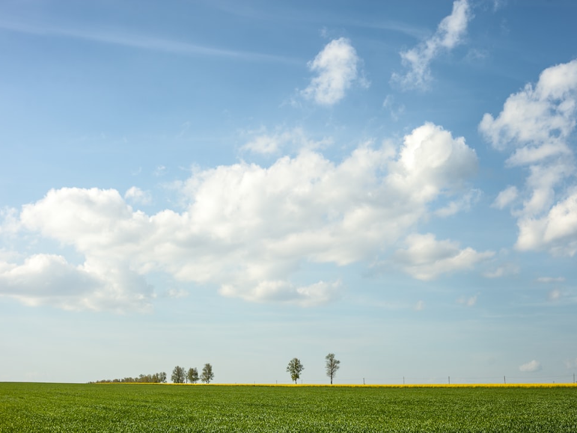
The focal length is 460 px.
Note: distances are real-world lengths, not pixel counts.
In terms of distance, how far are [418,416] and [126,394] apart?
4381cm

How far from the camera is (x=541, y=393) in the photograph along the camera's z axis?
58.7m

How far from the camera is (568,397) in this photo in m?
48.4

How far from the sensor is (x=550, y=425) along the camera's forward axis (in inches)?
972

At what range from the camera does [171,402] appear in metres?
44.6

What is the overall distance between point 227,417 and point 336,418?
7207 mm

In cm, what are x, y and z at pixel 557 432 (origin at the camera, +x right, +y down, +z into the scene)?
(1327, 1066, 2229)

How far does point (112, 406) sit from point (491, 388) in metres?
63.9

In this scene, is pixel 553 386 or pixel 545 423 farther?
pixel 553 386

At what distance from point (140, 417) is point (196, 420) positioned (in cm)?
423

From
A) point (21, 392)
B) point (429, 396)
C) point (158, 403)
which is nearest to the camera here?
point (158, 403)

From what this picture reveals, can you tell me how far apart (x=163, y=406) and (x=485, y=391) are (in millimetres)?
47473

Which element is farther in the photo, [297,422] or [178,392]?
[178,392]

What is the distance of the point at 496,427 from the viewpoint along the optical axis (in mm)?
23649

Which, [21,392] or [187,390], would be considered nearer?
[21,392]

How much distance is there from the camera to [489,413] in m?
31.1

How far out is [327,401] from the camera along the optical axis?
46.6m

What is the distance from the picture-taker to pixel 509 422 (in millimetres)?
25981

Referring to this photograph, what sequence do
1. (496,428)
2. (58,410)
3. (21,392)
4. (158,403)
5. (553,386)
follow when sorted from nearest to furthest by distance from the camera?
(496,428) < (58,410) < (158,403) < (21,392) < (553,386)

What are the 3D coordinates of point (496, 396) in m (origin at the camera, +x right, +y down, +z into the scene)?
(24.22, 20.86, 52.71)

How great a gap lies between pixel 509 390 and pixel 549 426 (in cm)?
4990

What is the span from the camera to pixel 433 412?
33.2m

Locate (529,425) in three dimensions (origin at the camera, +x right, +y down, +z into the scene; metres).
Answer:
(13.16, 11.42, 24.73)
